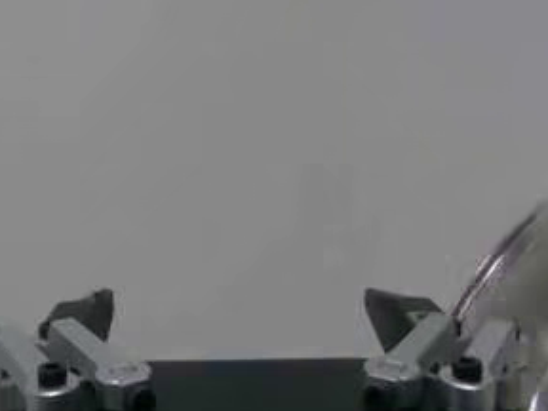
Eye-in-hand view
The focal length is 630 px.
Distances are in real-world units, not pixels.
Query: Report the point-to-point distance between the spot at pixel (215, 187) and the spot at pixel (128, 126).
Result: 9.6 cm
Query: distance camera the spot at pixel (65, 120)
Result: 54.1 cm
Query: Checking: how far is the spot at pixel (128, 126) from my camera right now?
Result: 54.7 cm
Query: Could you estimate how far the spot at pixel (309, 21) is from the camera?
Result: 55.1 cm
